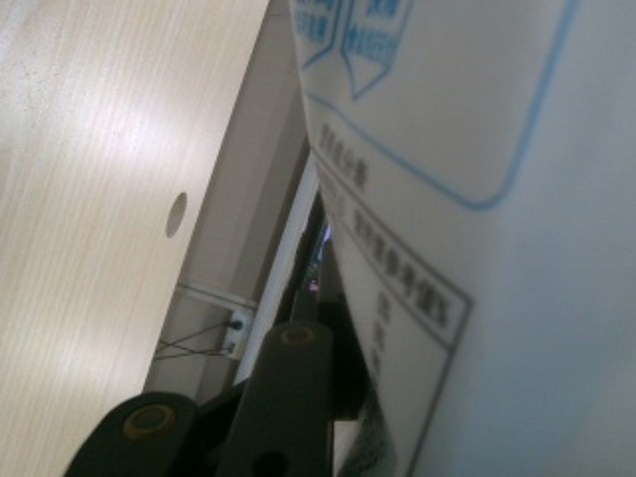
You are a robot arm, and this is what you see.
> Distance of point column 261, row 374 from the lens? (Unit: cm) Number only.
7.4
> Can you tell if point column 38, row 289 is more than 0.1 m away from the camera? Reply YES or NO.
YES
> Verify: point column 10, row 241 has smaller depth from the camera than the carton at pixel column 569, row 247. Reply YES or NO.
NO
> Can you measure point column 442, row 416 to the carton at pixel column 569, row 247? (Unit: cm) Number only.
2.9
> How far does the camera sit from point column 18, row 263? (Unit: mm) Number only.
234
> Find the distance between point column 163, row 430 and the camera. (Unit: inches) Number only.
2.7
